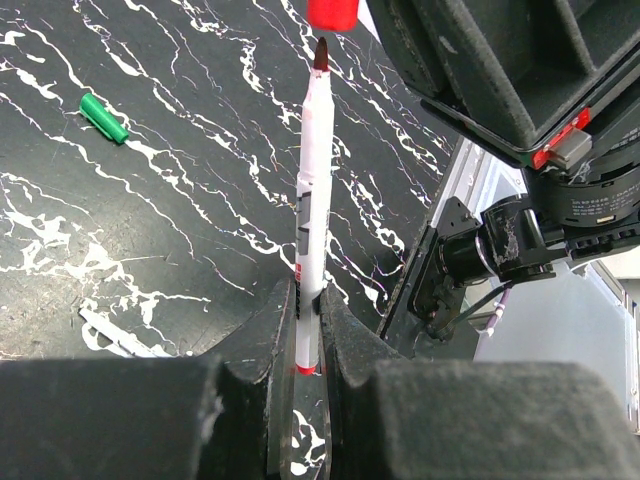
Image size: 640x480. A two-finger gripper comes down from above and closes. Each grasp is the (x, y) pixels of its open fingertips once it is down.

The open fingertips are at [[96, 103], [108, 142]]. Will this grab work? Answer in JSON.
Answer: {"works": false, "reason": "too_narrow"}

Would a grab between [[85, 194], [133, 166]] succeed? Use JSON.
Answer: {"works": false, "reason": "misses"}

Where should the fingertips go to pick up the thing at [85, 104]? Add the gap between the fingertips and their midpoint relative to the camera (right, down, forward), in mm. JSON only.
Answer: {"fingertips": [[84, 132], [120, 113]], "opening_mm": 34, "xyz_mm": [-165, -94, 306]}

